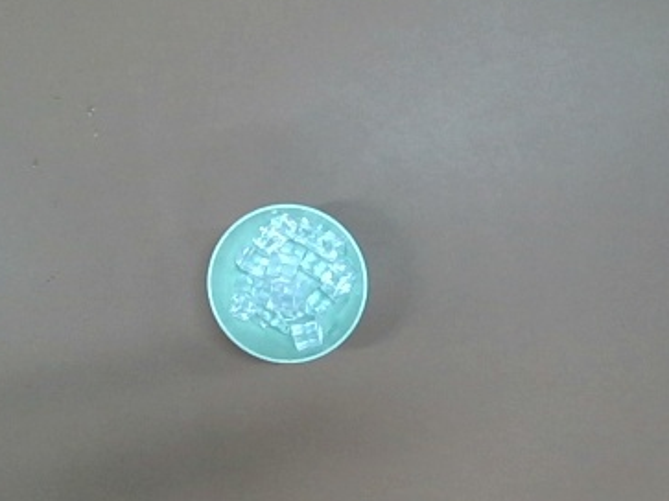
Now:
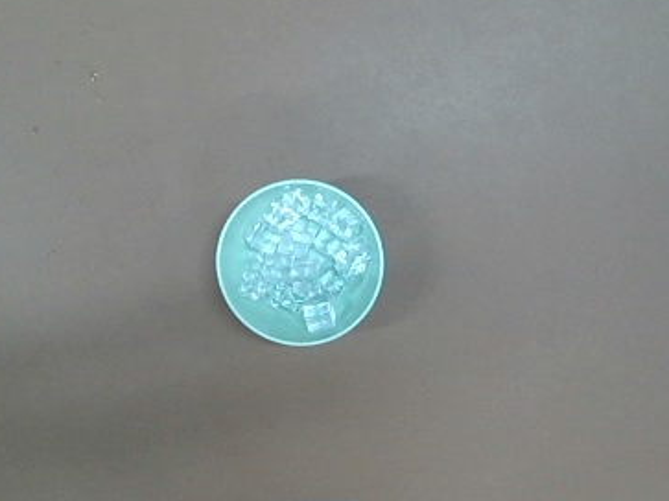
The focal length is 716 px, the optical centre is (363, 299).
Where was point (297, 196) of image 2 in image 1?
[284, 220]
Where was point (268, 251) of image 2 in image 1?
[257, 273]
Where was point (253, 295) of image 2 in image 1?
[243, 315]
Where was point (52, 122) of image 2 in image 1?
[51, 154]
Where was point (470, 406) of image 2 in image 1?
[456, 421]
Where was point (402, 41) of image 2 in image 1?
[382, 73]
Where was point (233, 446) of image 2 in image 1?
[225, 464]
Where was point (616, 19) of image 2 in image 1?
[584, 49]
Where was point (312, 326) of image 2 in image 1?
[300, 344]
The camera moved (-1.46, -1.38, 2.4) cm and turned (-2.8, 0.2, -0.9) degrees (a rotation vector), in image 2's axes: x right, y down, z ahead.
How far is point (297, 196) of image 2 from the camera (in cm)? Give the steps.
In image 1: (284, 220)
Lens distortion: small
Corrected for the turn = (284, 220) rotated by (2.8, -0.2, 0.9) degrees = (282, 183)
Disparity in x = 282 - 297 = -15 px
Pixels from centre = 282 - 363 = -81 px
Depth = (focal length * move right - pixels from centre * move ahead) / disparity = (716 * (-1.46) - (-81) * 2.4) / (-15) = (-1045.36 - (-194.4)) / (-15) = -850.96 / (-15) = 56.7 cm
